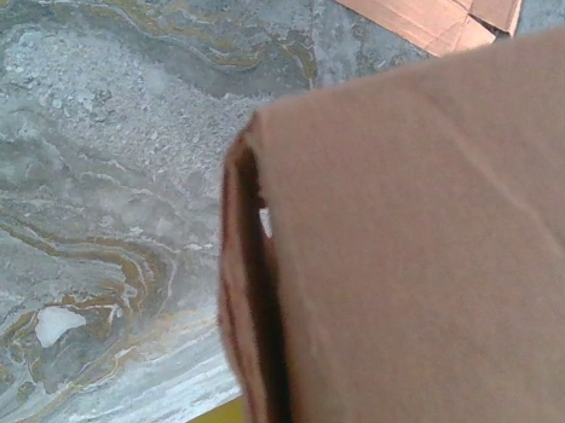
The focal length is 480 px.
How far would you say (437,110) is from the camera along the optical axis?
0.199ft

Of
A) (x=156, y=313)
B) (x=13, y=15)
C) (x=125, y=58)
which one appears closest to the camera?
(x=13, y=15)

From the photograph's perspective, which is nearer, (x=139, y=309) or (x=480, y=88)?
(x=480, y=88)

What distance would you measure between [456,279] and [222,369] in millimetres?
251

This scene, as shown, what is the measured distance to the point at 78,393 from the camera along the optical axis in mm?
236

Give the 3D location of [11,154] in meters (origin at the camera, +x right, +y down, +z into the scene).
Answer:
(-0.117, -0.025, 0.209)

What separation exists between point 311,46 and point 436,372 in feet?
0.882

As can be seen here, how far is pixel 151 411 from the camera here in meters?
0.260

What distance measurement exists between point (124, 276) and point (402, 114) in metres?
0.211

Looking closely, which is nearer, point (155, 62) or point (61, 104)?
point (61, 104)

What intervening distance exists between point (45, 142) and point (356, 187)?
196 millimetres

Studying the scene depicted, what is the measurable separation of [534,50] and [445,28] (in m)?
0.324

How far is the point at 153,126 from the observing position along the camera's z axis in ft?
0.796

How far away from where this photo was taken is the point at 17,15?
205 mm

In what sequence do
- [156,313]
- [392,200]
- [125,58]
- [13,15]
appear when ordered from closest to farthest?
[392,200] → [13,15] → [125,58] → [156,313]

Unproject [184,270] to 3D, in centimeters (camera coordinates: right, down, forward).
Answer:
(-5.4, 3.2, 26.2)

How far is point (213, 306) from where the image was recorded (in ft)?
0.898

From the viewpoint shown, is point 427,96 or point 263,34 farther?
point 263,34

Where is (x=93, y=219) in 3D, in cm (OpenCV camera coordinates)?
(-9.1, 0.4, 23.1)

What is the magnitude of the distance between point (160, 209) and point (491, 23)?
29.6 centimetres

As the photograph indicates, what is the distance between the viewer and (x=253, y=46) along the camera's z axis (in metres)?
0.270

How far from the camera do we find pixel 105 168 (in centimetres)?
23.2

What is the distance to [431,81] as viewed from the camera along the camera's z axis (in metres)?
0.062
